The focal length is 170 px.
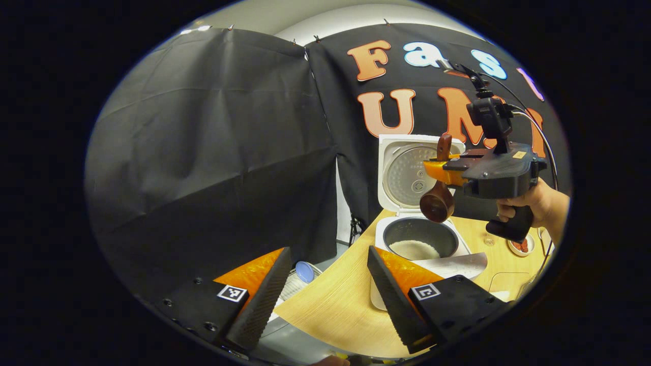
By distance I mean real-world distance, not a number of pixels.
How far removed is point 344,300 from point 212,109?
806mm

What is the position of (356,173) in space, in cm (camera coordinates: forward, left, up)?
(106.2, -20.5, 8.5)

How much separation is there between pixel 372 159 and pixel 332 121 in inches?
14.88

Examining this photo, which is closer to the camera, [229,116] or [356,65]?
[229,116]

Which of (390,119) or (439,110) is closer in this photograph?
(439,110)

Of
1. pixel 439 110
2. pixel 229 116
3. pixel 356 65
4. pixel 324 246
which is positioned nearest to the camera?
pixel 229 116

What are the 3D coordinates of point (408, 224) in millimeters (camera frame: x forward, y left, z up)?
(447, -258, -142)

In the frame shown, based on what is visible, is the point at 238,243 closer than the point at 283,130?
Yes

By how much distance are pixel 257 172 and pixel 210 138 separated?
0.238 m

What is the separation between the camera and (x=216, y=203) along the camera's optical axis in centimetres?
48.0

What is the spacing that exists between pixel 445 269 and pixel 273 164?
699 millimetres

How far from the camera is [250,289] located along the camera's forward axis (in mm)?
71

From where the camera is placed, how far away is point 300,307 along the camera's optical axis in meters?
0.292

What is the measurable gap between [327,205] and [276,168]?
1.734 ft

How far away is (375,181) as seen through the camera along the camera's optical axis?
1.010 metres

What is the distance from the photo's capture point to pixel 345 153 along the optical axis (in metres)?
1.040

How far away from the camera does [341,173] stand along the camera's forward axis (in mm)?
1100

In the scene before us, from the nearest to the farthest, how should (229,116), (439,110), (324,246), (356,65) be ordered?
(229,116) → (439,110) → (356,65) → (324,246)

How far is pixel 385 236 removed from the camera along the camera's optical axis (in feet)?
1.241

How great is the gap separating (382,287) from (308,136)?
854mm

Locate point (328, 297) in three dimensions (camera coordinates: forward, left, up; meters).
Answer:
(0.328, -0.008, -0.331)

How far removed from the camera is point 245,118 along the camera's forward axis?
21.24 inches

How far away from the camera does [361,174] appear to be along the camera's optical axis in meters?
1.050
